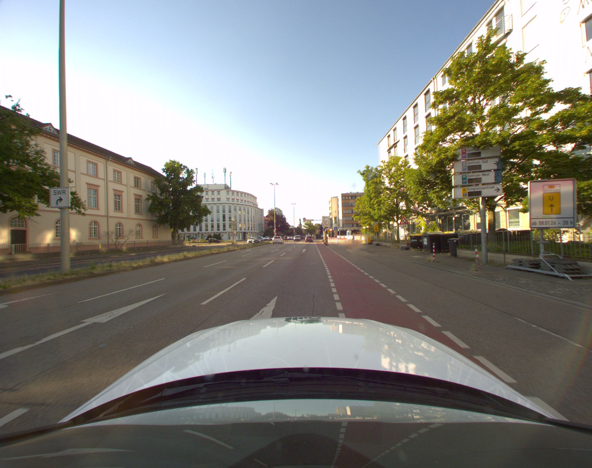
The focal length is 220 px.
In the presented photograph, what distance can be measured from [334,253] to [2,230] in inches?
1175

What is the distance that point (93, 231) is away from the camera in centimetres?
2879

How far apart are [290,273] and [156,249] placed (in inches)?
1271

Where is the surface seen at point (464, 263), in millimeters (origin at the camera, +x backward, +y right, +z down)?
(-10122, 7838, 1357)

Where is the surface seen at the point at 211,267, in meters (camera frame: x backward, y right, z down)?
(-11.20, -4.20, 1.66)

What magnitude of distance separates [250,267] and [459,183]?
1040cm

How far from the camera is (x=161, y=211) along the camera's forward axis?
3647cm

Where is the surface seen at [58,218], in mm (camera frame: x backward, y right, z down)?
(-24927, -26061, -1658)

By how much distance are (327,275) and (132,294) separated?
6.19 m

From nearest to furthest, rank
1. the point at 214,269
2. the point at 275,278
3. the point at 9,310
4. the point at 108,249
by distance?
the point at 9,310 → the point at 275,278 → the point at 214,269 → the point at 108,249

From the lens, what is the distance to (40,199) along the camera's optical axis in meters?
21.0

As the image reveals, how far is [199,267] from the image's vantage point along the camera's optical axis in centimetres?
1134

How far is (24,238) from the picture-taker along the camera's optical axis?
22.0 metres

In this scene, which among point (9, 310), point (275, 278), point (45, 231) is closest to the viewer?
point (9, 310)

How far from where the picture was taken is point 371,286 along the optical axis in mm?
6556

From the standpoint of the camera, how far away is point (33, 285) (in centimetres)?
701

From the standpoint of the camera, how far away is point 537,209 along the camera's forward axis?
7.32m

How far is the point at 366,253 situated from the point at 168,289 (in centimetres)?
1512

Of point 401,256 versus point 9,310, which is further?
point 401,256

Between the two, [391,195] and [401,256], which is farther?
[391,195]

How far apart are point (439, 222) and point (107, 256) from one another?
118ft

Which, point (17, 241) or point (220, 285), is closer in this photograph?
point (220, 285)

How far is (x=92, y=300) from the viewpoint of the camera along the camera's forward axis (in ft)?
18.7
